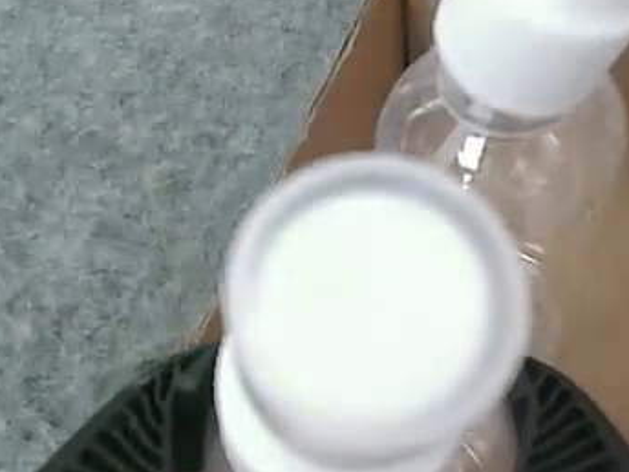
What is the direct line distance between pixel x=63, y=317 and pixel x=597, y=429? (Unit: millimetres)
173 millimeters
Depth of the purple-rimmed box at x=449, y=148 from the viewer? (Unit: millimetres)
I can't find the purple-rimmed box in this picture.
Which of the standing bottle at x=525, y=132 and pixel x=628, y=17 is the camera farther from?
the standing bottle at x=525, y=132
